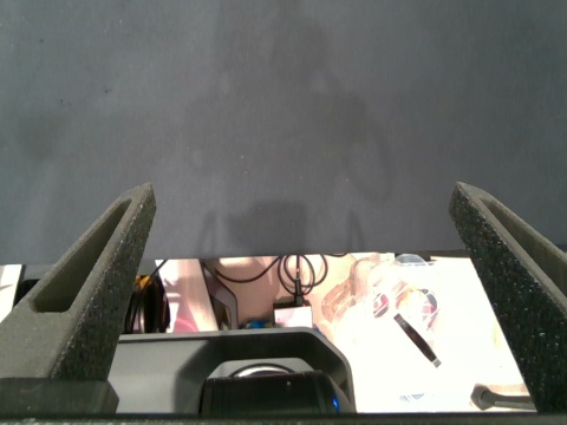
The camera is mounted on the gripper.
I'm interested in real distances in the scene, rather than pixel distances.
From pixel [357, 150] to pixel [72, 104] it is 0.210 m.
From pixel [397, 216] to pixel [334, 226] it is 0.049 m.
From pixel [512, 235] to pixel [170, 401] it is 0.294 m.
